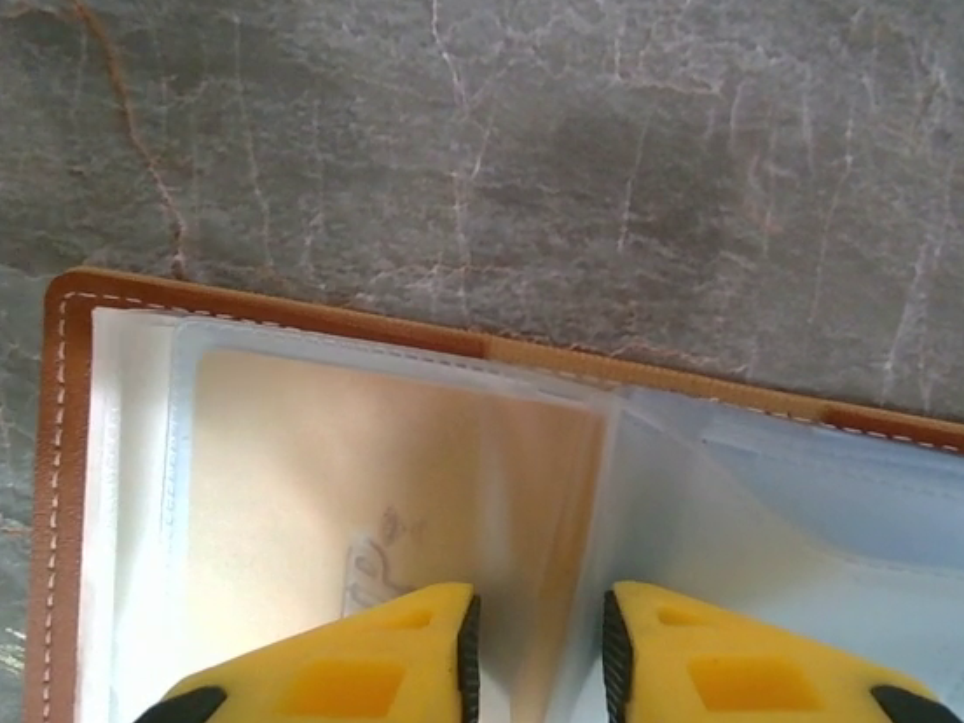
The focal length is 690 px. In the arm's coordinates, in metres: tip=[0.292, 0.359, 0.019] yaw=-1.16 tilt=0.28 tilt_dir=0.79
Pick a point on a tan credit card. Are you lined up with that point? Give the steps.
Tan credit card: at (381, 447)
Where the gripper would land: (548, 608)
Gap right in the picture ≈ -0.023 m
Gap up in the picture ≈ 0.023 m
Picture right, in the arm's axes = (cos(yaw), sin(yaw)) = (cos(-1.16), sin(-1.16)) = (0.399, -0.917)
Picture up, in the arm's axes = (-sin(yaw), cos(yaw)) = (0.917, 0.399)
Move = gap right × picture right + gap up × picture up = -0.023 × (0.399, -0.917) + 0.023 × (0.917, 0.399) = (0.012, 0.030) m
Target = tip + move = (0.292, 0.359) + (0.012, 0.030) = (0.304, 0.389) m
Distance to move = √(0.012² + 0.030²) = 0.032 m
Lined up (within 0.02 m)? 0.032 ≥ 0.02, so no
